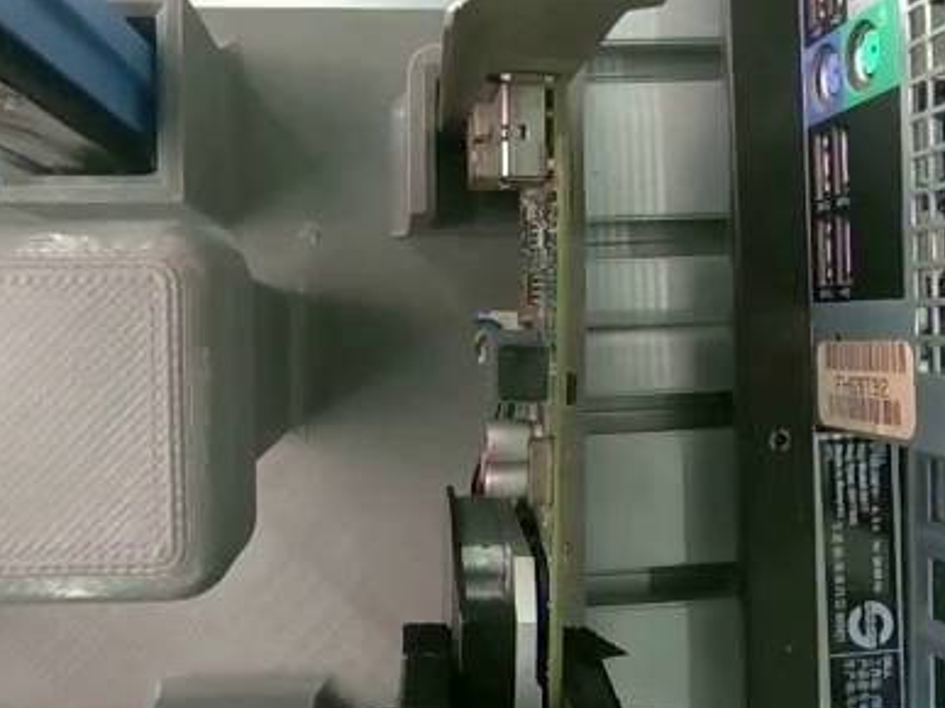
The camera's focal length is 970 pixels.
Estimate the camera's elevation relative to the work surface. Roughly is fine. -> about 21 centimeters
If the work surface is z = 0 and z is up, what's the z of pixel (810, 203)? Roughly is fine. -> about 2 centimeters
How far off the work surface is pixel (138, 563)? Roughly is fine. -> about 14 centimeters
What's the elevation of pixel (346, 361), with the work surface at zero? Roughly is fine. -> about 0 centimeters
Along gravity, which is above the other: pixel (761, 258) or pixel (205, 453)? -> pixel (205, 453)
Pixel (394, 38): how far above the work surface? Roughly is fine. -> about 0 centimeters
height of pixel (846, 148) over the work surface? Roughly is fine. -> about 3 centimeters
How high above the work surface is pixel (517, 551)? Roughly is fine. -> about 8 centimeters
